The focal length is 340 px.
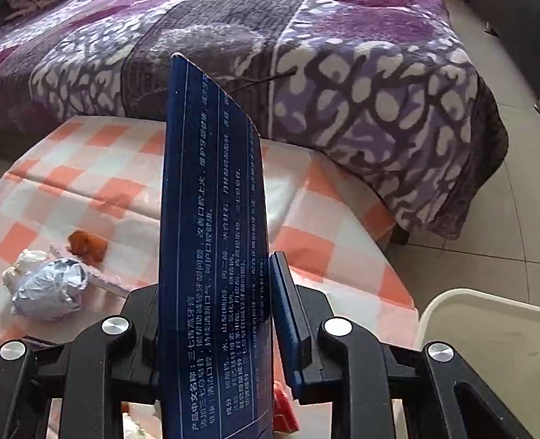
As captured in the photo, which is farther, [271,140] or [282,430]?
[271,140]

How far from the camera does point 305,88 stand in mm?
420

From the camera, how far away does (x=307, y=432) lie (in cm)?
22.2

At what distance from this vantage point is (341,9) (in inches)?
19.84

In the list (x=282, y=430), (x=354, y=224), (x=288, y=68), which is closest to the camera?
(x=282, y=430)

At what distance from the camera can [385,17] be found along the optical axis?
1.539ft

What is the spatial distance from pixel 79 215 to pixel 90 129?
210 millimetres

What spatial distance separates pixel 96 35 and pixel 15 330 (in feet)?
1.99

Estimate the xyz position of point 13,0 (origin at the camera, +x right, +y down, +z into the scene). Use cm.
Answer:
(-136.4, -114.7, 117.2)

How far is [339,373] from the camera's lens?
7.2 cm

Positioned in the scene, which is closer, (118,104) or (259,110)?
(259,110)

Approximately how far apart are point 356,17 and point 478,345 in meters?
0.50

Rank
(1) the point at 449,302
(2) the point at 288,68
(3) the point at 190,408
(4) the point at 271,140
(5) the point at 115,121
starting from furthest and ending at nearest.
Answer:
(5) the point at 115,121 → (4) the point at 271,140 → (2) the point at 288,68 → (1) the point at 449,302 → (3) the point at 190,408

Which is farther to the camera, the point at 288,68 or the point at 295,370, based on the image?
the point at 288,68

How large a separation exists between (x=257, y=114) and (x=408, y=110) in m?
0.20

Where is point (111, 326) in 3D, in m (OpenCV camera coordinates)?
(-0.037, 0.027, 0.075)

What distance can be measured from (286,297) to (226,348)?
2.2cm

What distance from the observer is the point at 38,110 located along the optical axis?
0.60 metres

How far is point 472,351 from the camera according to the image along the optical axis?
0.33 meters

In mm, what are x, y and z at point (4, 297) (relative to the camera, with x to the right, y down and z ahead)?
(-302, 103, 305)

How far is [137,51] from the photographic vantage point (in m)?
0.49

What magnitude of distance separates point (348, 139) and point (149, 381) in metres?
0.41

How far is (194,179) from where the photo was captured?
0.09 m
